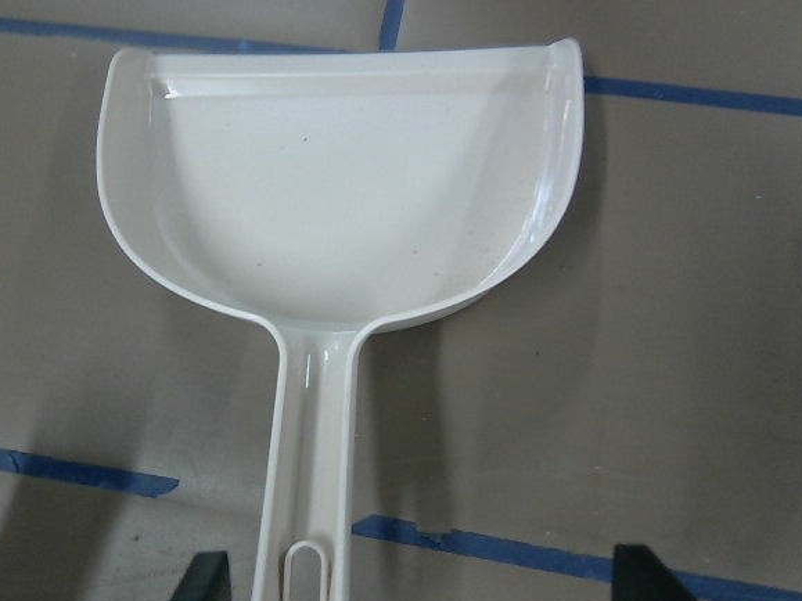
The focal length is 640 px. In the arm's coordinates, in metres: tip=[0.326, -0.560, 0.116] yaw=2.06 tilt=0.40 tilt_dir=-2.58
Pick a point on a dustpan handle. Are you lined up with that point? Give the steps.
Dustpan handle: pixel (302, 580)
Going straight down, the gripper lands at: (408, 545)
Error right in the image ≈ -0.036 m
Error up in the image ≈ -0.007 m
Image right, in the arm's axes = (cos(yaw), sin(yaw)) = (cos(2.06), sin(2.06)) = (-0.470, 0.883)
Image up, in the arm's axes = (-sin(yaw), cos(yaw)) = (-0.883, -0.470)
Move = error right × image right + error up × image up = -0.036 × (-0.470, 0.883) + (-0.007) × (-0.883, -0.470) = (0.023, -0.028) m
New position = tip + move = (0.326, -0.560) + (0.023, -0.028) = (0.349, -0.588) m
Length of the move = √(0.023² + (-0.028)²) = 0.036 m
Lined up (within 0.02 m)? 0.036 ≥ 0.02, so no
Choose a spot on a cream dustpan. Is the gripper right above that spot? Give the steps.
Cream dustpan: pixel (333, 200)
Going straight down, the gripper lands at: (408, 545)
Error right in the image ≈ -0.030 m
Error up in the image ≈ 0.165 m
Image right, in the arm's axes = (cos(yaw), sin(yaw)) = (cos(2.06), sin(2.06)) = (-0.470, 0.883)
Image up, in the arm's axes = (-sin(yaw), cos(yaw)) = (-0.883, -0.470)
Move = error right × image right + error up × image up = -0.030 × (-0.470, 0.883) + 0.165 × (-0.883, -0.470) = (-0.132, -0.104) m
New position = tip + move = (0.326, -0.560) + (-0.132, -0.104) = (0.194, -0.664) m
Length of the move = √((-0.132)² + (-0.104)²) = 0.168 m
Lined up (within 0.02 m)? 0.168 ≥ 0.02, so no
